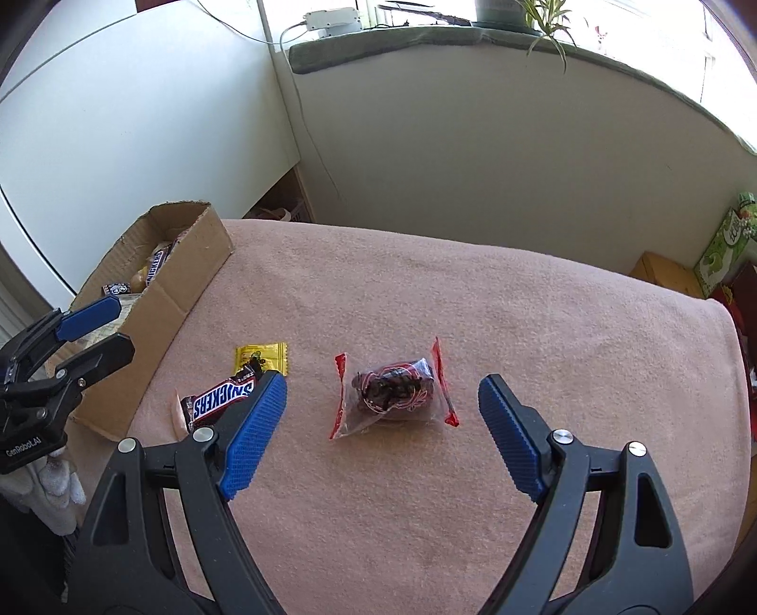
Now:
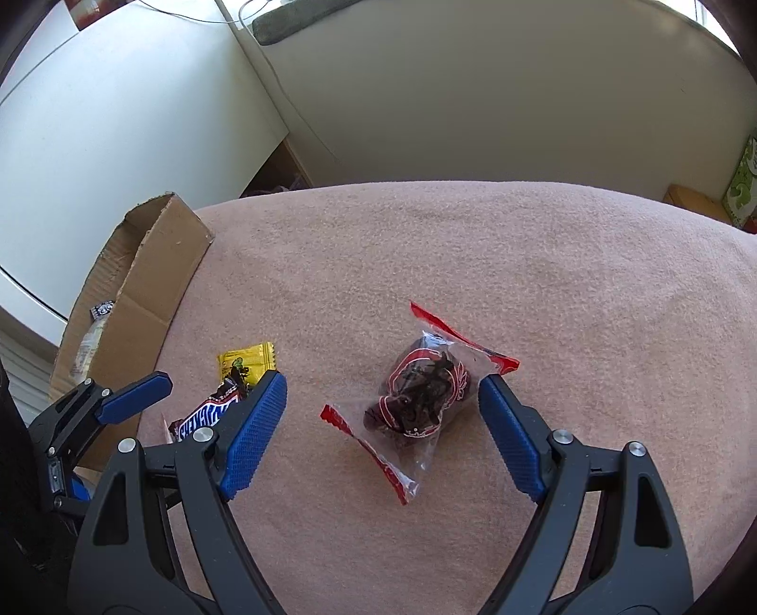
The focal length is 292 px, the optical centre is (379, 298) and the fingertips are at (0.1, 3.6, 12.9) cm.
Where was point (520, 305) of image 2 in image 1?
[477, 339]
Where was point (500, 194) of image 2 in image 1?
[476, 255]
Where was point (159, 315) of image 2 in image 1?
[180, 306]
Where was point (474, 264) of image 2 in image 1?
[448, 306]
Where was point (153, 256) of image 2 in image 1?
[184, 253]
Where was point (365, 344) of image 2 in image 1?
[361, 353]
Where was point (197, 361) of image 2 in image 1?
[212, 350]
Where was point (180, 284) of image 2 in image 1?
[200, 283]
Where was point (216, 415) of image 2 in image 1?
[235, 393]
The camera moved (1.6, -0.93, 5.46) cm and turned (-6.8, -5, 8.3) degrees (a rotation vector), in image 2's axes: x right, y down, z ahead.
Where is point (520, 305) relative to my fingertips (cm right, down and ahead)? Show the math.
Match in image 1: (477, 339)
Lens distortion: small
Corrected for the turn = (477, 339) rotated by (6.8, 5, -8.3) degrees = (508, 288)
Disparity in y = 288 - 305 = -17 px
Pixels from centre = 288 - 298 = -10 px
Depth = (focal length · move down - pixels from centre · move ahead) / disparity = (292 · (-0.93) - (-10) · 5.46) / (-17) = (-271.56 - (-54.6)) / (-17) = -216.96 / (-17) = 12.8 cm
Right of the camera ≈ 6.7 cm
Down from the camera ≈ 0.4 cm
Offset = (right, down, depth) - fingertips = (6.7, 0.4, 12.8) - (0.1, 3.6, 12.9) = (6.6, -3.2, -0.1) cm
Between the fingers? no
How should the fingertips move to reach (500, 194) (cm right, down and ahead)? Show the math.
Match in image 1: (476, 255)
Lens distortion: too large to triangulate
Depth ≈ 17.1 cm
Right of the camera ≈ 7.9 cm
Down from the camera ≈ -6.8 cm
Offset = (right, down, depth) - fingertips = (7.9, -6.8, 17.1) - (0.1, 3.6, 12.9) = (7.8, -10.4, 4.2) cm
Between the fingers? no
